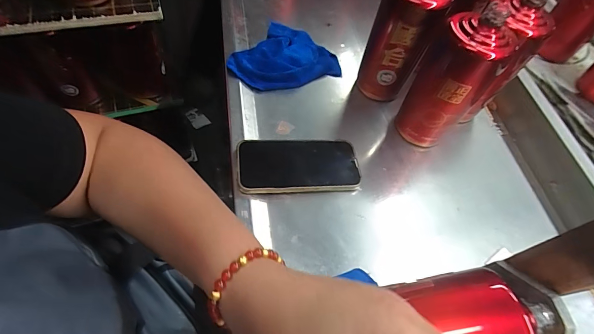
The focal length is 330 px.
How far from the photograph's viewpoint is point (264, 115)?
1.607ft

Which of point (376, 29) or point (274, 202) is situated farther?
point (376, 29)

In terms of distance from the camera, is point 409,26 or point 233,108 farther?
point 233,108

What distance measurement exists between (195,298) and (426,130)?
370 millimetres

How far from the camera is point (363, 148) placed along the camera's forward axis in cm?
49.1

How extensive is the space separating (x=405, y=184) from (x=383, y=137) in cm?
8.6

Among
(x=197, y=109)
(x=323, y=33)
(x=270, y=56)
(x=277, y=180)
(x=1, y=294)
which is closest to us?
(x=1, y=294)

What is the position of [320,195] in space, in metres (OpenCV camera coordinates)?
(0.030, 0.037, 0.432)

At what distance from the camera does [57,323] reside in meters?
0.188

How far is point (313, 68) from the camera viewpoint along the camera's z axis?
1.761ft

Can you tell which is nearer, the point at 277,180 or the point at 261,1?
the point at 277,180

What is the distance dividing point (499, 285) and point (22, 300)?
1.018 feet

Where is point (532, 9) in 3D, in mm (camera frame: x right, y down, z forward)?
(269, -180, 382)

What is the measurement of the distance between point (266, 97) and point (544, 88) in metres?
0.441

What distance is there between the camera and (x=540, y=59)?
0.565 metres

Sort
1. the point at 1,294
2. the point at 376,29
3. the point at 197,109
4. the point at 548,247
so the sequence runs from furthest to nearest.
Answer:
the point at 197,109 > the point at 376,29 > the point at 548,247 > the point at 1,294

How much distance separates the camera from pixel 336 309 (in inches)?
6.04

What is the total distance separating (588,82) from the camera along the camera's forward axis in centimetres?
52.8

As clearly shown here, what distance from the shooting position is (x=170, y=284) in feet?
1.276

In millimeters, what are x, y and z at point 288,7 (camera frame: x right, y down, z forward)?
(-16, -311, 653)

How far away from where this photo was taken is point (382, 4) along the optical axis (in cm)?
43.7

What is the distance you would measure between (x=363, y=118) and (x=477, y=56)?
18.6cm

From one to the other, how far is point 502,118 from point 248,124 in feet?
1.407
